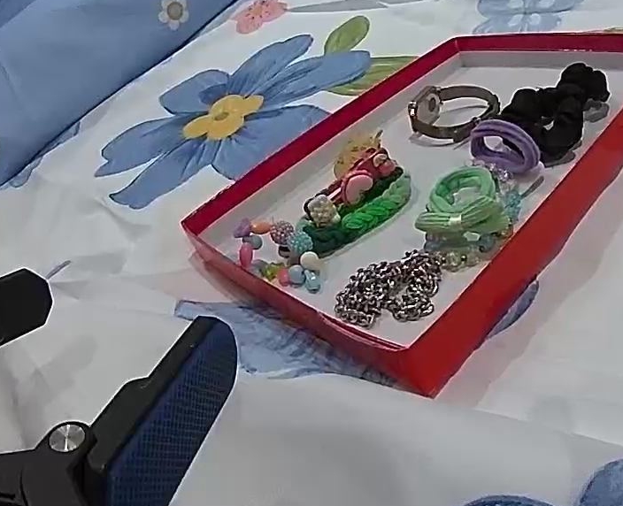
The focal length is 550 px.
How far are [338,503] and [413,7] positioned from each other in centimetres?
50.2

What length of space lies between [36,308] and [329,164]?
9.94 inches

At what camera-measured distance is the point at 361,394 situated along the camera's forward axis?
175mm

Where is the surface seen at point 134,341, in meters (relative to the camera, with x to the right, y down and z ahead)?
(-0.080, 0.041, 0.235)

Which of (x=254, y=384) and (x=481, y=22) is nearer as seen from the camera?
(x=254, y=384)

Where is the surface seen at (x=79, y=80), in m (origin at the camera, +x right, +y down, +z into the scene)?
(-0.312, -0.203, 0.638)

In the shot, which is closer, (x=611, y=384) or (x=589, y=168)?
(x=611, y=384)

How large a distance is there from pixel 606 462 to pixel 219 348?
10.3 cm

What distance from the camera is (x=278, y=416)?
183mm

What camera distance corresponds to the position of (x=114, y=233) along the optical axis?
15.86 inches

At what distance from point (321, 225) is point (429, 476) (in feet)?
0.585

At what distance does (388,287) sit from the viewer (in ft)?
0.819

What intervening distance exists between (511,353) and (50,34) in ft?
2.243

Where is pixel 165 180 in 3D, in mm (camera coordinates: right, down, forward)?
(-126, -56, 452)

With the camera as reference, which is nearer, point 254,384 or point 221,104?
point 254,384

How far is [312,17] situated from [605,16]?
0.349 m

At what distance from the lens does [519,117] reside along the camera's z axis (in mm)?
300

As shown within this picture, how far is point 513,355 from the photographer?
192mm

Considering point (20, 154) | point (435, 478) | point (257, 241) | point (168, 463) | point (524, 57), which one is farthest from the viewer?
point (20, 154)

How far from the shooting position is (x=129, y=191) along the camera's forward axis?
0.458 meters

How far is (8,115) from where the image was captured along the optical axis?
59.4 cm

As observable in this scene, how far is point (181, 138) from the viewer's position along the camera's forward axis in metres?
0.505

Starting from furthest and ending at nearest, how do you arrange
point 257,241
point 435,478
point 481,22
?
point 481,22 > point 257,241 > point 435,478
